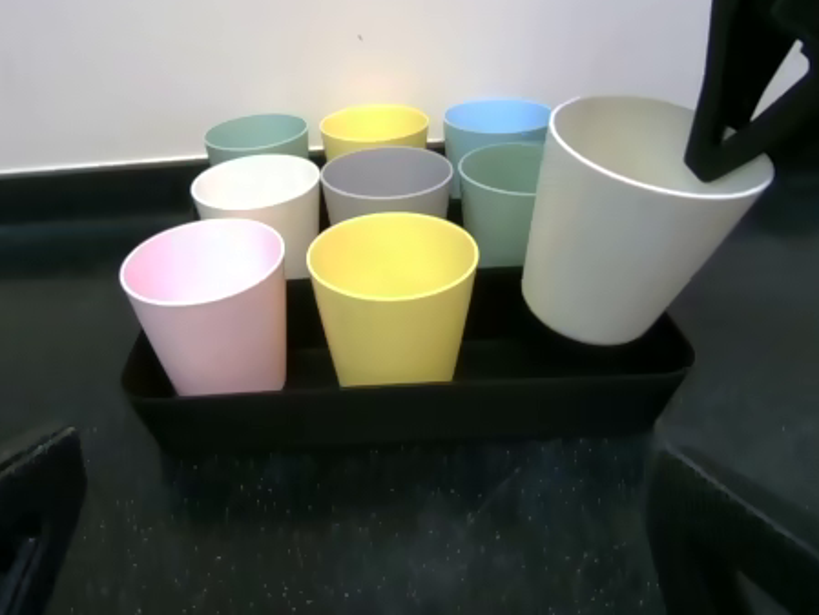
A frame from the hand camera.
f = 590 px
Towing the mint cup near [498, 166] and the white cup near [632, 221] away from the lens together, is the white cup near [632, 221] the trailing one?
yes
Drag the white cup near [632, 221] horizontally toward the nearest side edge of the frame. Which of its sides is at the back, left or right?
left
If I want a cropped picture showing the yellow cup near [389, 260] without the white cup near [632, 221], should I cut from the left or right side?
right
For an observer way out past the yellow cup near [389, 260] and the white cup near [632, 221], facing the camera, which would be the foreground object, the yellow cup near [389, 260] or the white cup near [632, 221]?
the yellow cup
